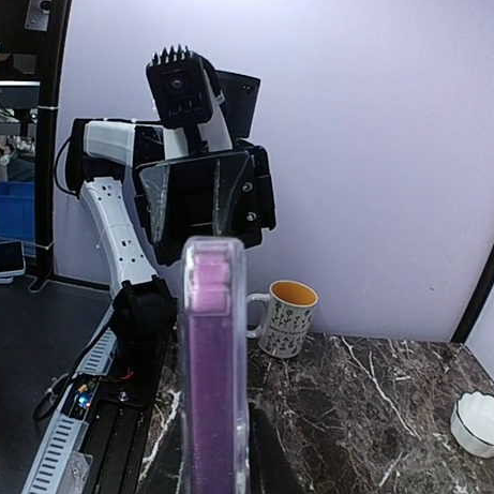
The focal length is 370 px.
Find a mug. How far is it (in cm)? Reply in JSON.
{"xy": [300, 297], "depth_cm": 64.4}
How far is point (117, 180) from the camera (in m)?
0.57
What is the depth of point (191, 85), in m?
0.22
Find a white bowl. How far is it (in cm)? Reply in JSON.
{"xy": [481, 424], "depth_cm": 48.2}
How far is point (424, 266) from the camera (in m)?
0.73
